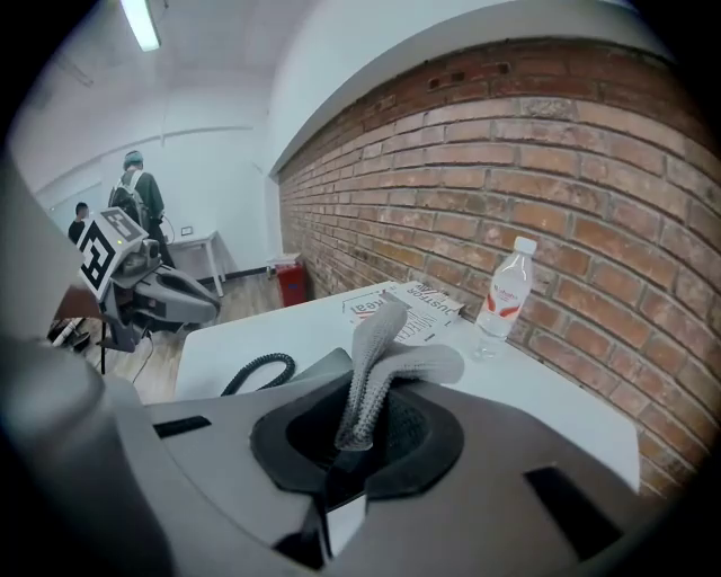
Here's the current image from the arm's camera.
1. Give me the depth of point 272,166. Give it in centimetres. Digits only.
148.4
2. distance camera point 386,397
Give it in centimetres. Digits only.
7.6
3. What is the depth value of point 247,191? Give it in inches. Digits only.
74.8
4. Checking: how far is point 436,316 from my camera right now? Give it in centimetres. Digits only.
34.5
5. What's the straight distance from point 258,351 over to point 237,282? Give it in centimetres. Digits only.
249.9
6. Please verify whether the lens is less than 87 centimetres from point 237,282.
Nope
